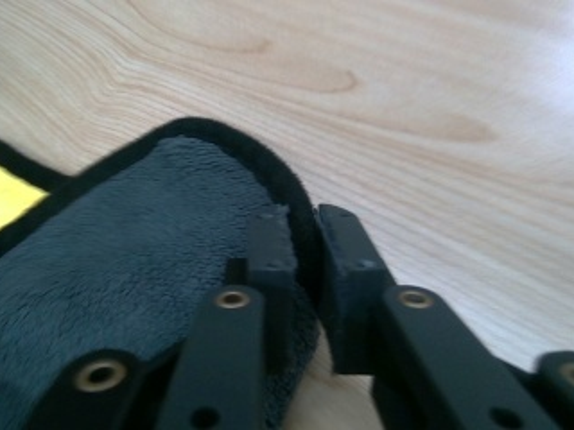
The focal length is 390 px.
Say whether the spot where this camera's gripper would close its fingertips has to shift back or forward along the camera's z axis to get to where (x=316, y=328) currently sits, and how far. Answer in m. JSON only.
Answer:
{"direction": "back", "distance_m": 0.021}

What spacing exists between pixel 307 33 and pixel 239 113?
0.049 m

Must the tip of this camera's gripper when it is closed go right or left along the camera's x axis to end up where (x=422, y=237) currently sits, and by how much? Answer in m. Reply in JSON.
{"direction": "right", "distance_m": 0.038}

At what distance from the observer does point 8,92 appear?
17.6 cm

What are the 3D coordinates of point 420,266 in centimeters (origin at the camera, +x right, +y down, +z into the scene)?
(4.0, 1.5, 11.9)

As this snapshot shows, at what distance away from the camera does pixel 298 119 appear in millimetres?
147

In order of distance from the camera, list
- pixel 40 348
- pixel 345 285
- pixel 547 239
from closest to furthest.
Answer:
pixel 345 285, pixel 40 348, pixel 547 239

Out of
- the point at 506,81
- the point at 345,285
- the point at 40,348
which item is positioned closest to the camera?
the point at 345,285

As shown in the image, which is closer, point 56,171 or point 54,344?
point 54,344

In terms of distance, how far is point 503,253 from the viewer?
118 millimetres

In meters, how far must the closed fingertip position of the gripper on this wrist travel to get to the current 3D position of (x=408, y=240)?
0.035

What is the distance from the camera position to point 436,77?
14.7 centimetres

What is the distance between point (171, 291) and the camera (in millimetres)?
102

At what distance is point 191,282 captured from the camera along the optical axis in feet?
0.334

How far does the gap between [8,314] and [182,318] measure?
5.1cm

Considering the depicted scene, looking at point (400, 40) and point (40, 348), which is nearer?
point (40, 348)

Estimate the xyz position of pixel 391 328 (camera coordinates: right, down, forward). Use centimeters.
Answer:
(1.7, 1.9, 6.6)

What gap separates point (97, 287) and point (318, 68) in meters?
0.114

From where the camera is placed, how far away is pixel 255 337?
61 mm

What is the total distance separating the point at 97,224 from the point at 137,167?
23 mm

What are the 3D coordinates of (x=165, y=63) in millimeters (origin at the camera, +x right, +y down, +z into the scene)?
(-54, -67, 170)

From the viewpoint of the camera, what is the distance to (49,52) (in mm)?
184

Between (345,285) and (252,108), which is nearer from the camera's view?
(345,285)

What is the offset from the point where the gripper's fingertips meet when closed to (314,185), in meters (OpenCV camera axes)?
(0.006, -0.017, 0.023)

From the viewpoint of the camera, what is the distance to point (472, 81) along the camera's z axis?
145 millimetres

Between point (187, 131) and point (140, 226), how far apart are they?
0.122 feet

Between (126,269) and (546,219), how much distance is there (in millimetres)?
124
